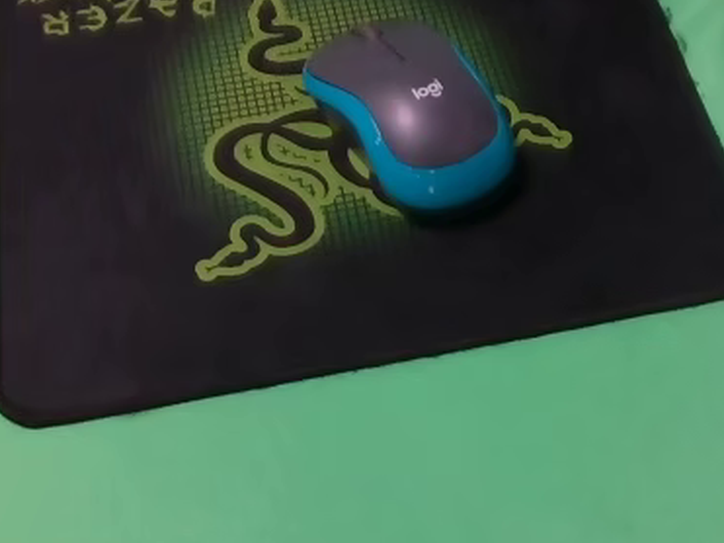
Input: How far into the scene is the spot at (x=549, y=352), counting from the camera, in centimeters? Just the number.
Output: 40.3
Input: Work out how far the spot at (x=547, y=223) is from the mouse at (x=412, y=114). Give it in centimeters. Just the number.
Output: 6.4
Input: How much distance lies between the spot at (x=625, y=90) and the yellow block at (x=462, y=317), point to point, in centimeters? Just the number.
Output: yellow block not visible
